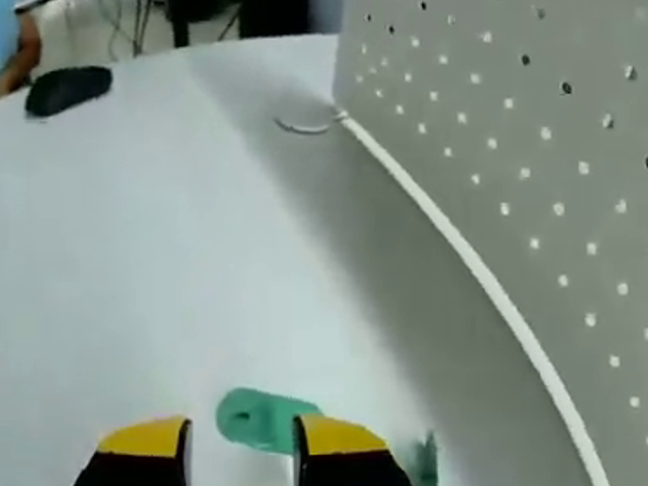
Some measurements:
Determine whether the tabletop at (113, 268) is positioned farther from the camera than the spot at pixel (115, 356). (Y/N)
Y.
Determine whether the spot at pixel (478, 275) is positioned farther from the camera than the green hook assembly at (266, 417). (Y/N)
Y.
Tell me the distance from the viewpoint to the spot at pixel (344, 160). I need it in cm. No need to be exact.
28cm.
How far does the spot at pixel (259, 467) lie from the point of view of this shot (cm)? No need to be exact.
13cm.
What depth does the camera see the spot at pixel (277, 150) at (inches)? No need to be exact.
11in.
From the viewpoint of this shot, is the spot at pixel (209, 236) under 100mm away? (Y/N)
N.
